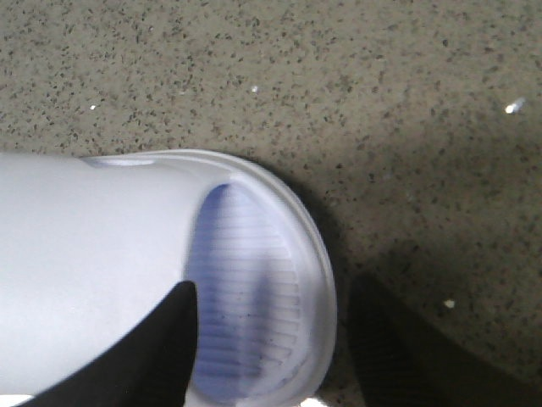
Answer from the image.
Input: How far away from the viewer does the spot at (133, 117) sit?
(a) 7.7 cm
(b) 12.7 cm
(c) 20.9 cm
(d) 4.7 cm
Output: c
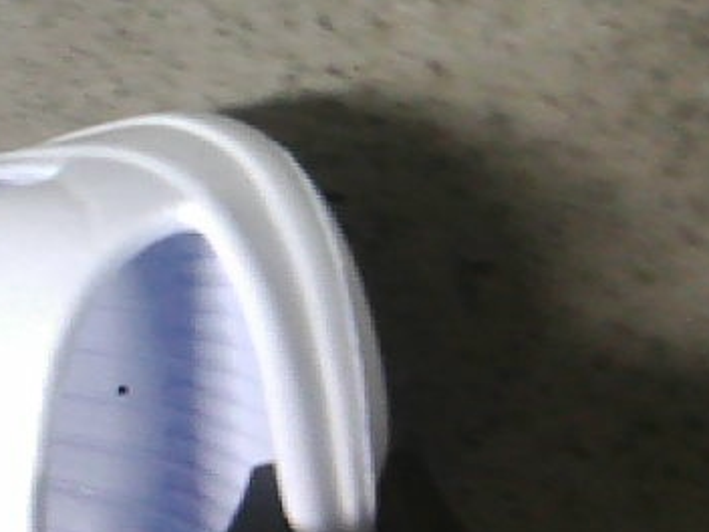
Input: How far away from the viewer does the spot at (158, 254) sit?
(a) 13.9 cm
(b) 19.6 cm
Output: a
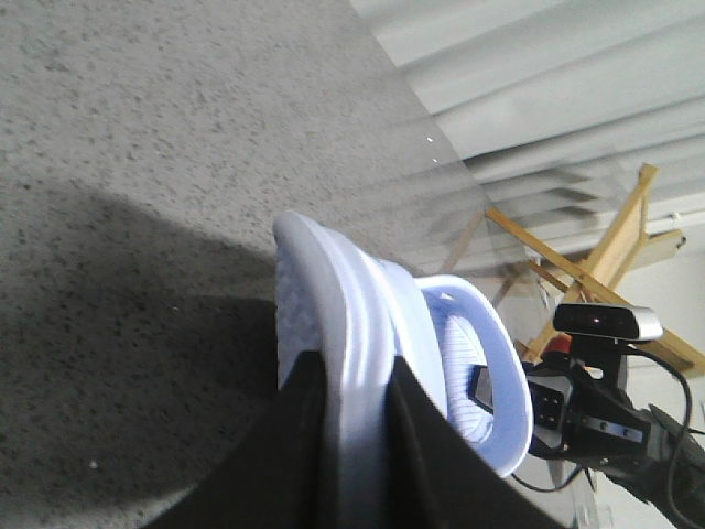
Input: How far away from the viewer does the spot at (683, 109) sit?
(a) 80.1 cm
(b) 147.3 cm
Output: a
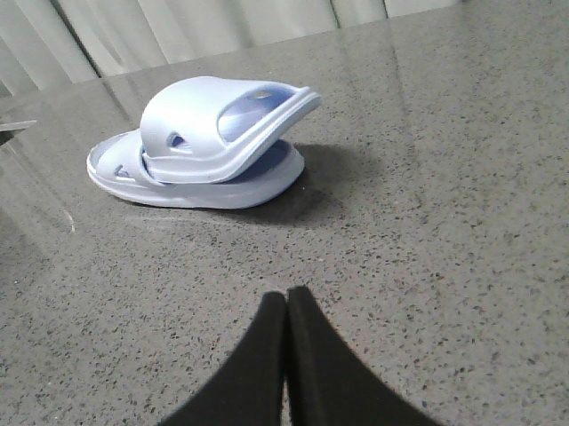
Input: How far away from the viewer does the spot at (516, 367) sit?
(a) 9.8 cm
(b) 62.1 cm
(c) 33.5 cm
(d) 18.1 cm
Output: d
